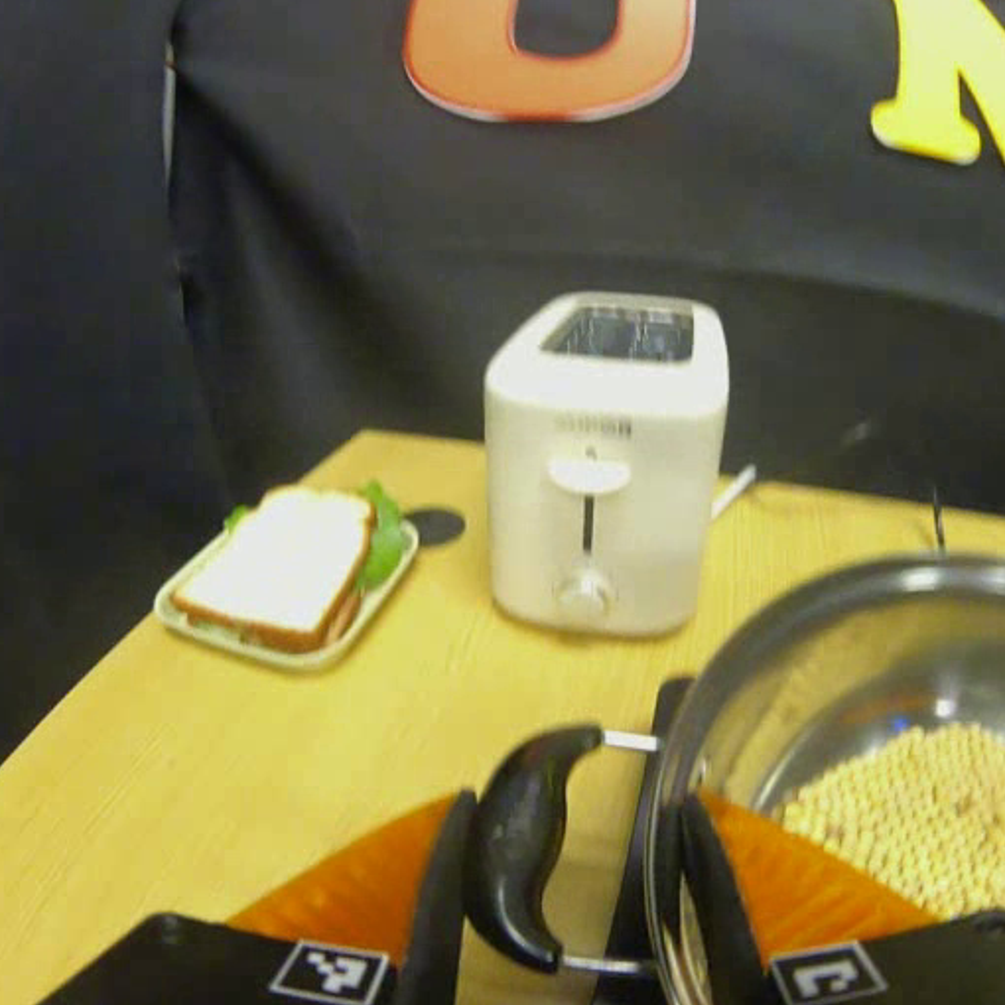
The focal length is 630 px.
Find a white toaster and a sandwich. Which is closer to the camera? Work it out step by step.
White toaster: pixel (607, 373), depth ≈ 26.9 cm
Sandwich: pixel (274, 584), depth ≈ 31.5 cm
Depths: 26.9 < 31.5
Closer to the camera: white toaster
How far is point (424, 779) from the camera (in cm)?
25.1
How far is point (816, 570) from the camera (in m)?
0.397
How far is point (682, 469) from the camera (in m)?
0.270
